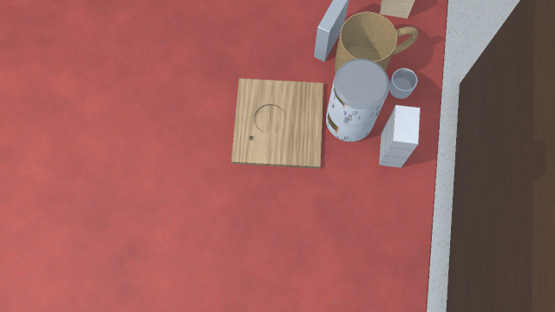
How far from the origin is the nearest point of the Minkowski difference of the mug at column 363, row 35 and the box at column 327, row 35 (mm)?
11
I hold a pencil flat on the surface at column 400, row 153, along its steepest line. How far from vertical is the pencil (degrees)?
0
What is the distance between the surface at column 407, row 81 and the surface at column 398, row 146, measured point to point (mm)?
149
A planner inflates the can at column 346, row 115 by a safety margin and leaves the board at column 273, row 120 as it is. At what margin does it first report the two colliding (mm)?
5
